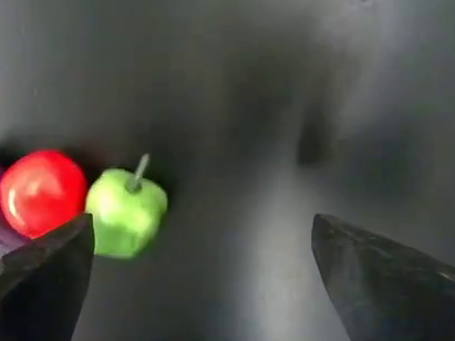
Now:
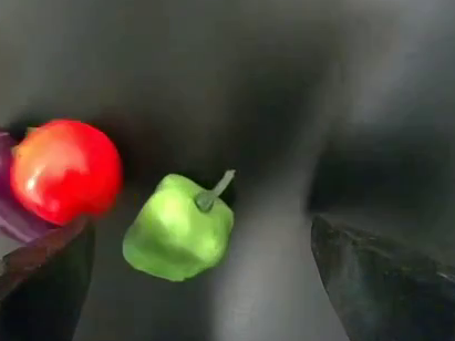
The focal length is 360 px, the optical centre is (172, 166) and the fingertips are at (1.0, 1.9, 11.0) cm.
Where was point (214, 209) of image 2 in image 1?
[143, 190]
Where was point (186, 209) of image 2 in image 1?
[118, 194]
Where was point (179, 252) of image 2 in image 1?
[116, 229]
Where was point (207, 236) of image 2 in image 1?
[138, 212]
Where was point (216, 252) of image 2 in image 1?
[148, 224]
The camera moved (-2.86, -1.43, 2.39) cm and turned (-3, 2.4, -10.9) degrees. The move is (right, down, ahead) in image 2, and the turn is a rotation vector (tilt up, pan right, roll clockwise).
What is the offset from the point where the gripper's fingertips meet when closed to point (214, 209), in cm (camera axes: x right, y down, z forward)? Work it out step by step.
Same point in image 1: (143, 190)
Lens distortion: small
Without the rotation = (143, 190) rotated by (3, -2.4, 10.9) degrees = (126, 164)
Shift in x = 126 - 214 = -88 px
Pixels from centre = 126 - 172 = -46 px
Depth = (focal length · move right - pixels from centre · move ahead) / shift = (360 · (-2.86) - (-46) · 2.39) / (-88) = (-1029.6 - (-109.94)) / (-88) = -919.66 / (-88) = 10.5 cm
Right of the camera = (x - centre x) · depth / focal length = (214 - 172) · 10.5 / 360 = 1.2 cm
Down from the camera = (y - centre y) · depth / focal length = (209 - 166) · 10.5 / 360 = 1.3 cm
Offset = (right, down, depth) - fingertips = (1.2, 1.3, 10.5) - (1.0, 1.9, 11.0) = (0.2, -0.6, -0.5) cm
Between the fingers? yes
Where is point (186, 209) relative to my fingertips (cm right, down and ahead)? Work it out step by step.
Same point in image 1: (118, 194)
Lens distortion: small
Without the rotation = (118, 194) rotated by (3, -2.4, 10.9) degrees = (100, 163)
Shift in x = 100 - 186 = -86 px
Pixels from centre = 100 - 172 = -72 px
Depth = (focal length · move right - pixels from centre · move ahead) / shift = (360 · (-2.86) - (-72) · 2.39) / (-86) = (-1029.6 - (-172.08)) / (-86) = -857.52 / (-86) = 10.0 cm
Right of the camera = (x - centre x) · depth / focal length = (186 - 172) · 10.0 / 360 = 0.4 cm
Down from the camera = (y - centre y) · depth / focal length = (209 - 166) · 10.0 / 360 = 1.2 cm
Offset = (right, down, depth) - fingertips = (0.4, 1.2, 10.0) - (1.0, 1.9, 11.0) = (-0.6, -0.7, -1.0) cm
Between the fingers? yes
